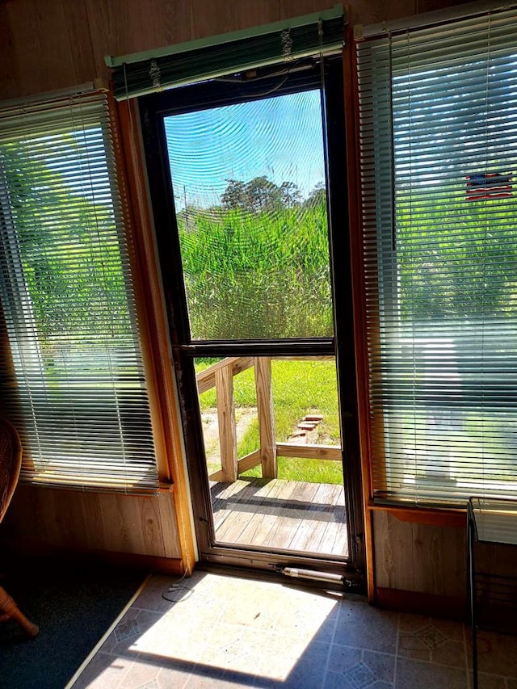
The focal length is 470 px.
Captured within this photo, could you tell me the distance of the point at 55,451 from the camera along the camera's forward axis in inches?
92.0

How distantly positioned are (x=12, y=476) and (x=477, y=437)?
1.85 meters

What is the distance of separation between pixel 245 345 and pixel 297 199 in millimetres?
643

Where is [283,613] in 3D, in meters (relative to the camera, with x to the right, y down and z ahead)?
(0.11, 1.15, 2.03)

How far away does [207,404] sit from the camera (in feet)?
7.63

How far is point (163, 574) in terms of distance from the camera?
2330 mm

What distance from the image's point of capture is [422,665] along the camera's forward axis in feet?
5.64

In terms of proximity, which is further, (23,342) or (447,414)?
(23,342)

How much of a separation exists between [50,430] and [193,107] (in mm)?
1617

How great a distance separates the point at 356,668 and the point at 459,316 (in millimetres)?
1335

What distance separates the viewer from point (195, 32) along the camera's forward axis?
5.82ft

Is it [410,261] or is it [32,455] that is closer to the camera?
[410,261]

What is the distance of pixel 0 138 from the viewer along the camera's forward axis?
2.06m

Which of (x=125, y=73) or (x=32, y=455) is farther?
(x=32, y=455)

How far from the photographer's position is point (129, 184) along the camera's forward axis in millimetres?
1966

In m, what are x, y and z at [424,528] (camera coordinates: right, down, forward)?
(0.66, 0.73, 1.89)

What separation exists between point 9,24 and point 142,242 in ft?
3.49

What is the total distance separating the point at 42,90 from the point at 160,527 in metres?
2.03

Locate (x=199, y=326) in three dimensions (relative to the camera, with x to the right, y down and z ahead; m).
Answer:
(-0.27, -0.08, 2.13)

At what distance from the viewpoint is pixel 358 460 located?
2.01 meters

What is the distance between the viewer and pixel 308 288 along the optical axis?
76.1 inches
